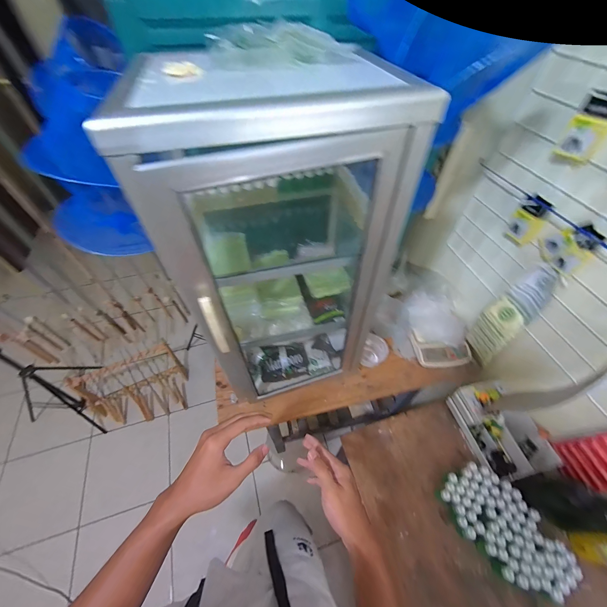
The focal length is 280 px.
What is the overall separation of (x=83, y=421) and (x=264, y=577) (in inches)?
55.89

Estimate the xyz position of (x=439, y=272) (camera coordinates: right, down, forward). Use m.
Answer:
(0.465, -0.104, 0.944)

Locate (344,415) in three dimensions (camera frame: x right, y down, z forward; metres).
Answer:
(0.175, 0.478, 1.176)

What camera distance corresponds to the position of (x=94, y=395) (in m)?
1.450

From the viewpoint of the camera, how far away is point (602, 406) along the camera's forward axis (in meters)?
0.568

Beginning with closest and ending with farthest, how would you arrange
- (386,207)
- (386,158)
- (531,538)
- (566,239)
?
(386,158)
(386,207)
(566,239)
(531,538)

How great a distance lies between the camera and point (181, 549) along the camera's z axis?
1.167 m

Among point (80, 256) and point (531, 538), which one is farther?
point (80, 256)

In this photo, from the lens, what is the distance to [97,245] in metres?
0.602

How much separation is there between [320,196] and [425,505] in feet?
2.670

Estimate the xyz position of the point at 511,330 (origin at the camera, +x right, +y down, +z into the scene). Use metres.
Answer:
(0.519, 0.068, 0.687)

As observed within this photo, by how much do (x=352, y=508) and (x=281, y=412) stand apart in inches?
14.57

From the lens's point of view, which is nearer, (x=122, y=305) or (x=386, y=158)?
(x=386, y=158)

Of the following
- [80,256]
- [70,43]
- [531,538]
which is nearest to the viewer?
[70,43]

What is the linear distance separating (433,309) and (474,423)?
33.6cm

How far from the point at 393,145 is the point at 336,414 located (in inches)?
42.25

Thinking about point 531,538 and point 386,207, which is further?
point 531,538

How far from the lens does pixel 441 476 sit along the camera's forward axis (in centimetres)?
73.4

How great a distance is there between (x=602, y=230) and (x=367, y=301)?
440 millimetres

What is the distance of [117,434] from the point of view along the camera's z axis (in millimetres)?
1451

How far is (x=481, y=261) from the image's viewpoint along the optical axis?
30.18 inches

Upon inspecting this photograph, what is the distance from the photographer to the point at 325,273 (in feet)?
2.214

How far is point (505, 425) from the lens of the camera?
0.753 m
